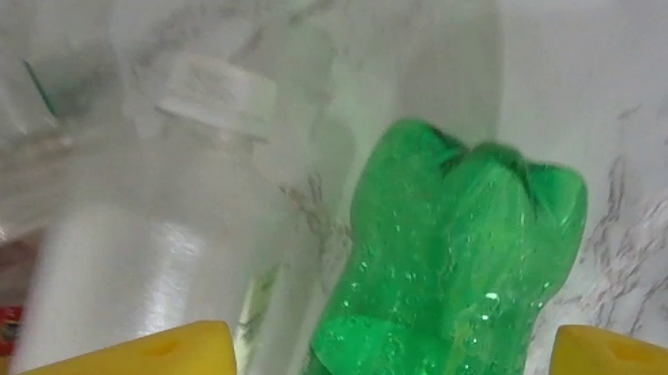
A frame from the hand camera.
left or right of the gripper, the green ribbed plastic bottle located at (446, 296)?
right
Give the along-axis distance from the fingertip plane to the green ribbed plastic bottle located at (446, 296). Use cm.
roughly 3.0 centimetres
